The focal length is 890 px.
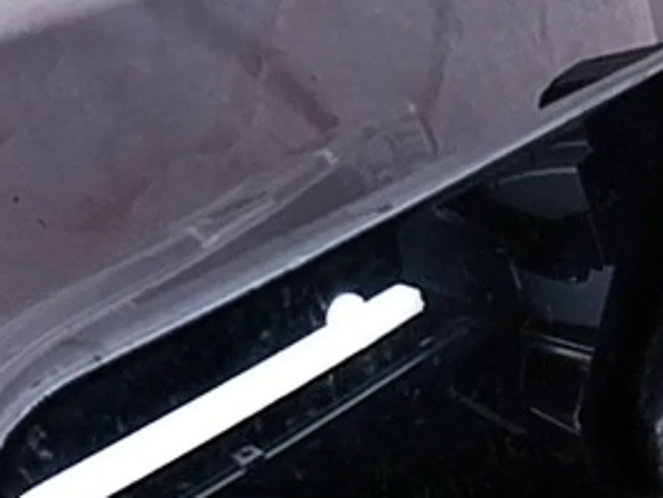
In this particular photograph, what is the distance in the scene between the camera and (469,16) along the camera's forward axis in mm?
255

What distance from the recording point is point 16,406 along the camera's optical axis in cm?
5.9

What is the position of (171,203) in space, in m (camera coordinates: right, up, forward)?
(-0.029, 0.008, 0.158)

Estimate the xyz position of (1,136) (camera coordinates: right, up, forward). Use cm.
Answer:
(-5.3, 1.7, 13.5)

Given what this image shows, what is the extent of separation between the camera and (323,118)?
19.5 cm

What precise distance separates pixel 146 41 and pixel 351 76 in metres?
0.06

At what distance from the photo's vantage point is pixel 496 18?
0.882 feet

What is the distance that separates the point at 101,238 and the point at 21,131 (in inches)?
0.88

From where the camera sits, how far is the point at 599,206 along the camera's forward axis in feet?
0.37

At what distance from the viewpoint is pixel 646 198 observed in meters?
0.12

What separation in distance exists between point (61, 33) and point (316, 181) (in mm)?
61

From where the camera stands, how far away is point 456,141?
9.12 inches

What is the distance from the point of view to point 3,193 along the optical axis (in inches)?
5.26

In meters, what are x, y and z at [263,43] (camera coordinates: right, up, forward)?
(-0.015, 0.044, 0.186)

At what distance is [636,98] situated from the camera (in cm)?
11.9
